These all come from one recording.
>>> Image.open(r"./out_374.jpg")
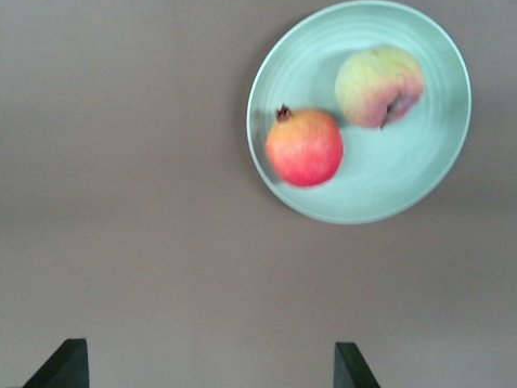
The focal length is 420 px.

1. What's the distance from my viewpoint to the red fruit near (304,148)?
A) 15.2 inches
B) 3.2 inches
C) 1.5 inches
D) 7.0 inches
A
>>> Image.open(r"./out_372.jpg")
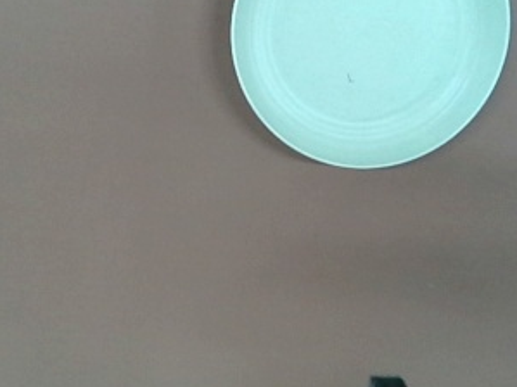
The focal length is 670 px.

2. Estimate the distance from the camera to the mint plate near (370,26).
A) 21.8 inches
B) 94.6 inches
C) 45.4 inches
A
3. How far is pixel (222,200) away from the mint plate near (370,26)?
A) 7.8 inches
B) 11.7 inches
A
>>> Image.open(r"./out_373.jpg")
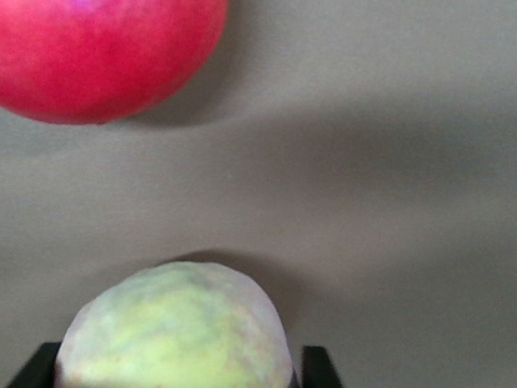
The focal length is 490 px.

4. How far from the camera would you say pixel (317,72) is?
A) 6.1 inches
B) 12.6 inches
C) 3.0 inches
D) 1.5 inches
A
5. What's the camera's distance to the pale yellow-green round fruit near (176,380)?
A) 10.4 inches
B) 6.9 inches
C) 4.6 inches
C
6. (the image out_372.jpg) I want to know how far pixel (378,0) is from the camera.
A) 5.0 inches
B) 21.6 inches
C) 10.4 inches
B
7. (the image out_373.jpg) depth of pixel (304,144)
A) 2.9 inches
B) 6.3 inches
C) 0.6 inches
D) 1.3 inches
B
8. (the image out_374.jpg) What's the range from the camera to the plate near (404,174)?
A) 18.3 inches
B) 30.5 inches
A
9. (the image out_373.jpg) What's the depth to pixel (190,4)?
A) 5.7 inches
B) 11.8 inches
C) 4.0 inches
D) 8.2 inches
C
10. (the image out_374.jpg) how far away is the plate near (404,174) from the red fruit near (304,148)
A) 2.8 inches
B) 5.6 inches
B
